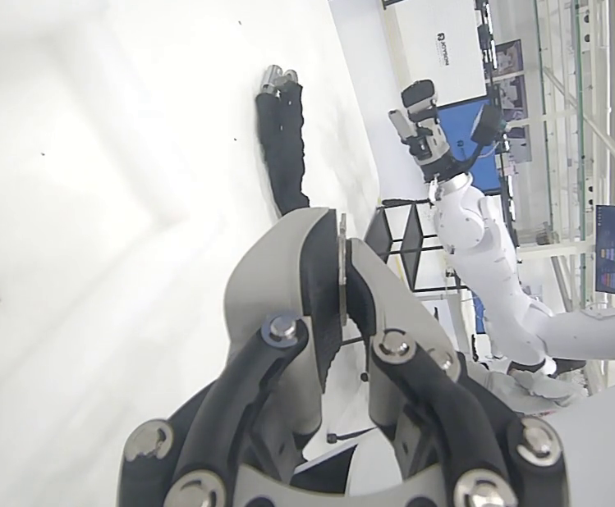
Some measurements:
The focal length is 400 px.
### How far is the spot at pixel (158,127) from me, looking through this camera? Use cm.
Looks like 29.7 centimetres.

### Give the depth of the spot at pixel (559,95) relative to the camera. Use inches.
Maybe 228.9 inches.

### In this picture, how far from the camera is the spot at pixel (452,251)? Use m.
Looks like 0.692 metres.

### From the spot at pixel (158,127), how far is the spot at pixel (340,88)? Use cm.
45.6 centimetres

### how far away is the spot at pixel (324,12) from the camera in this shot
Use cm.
The spot at pixel (324,12) sits about 63.7 centimetres away.

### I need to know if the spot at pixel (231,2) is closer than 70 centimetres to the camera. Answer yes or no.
Yes

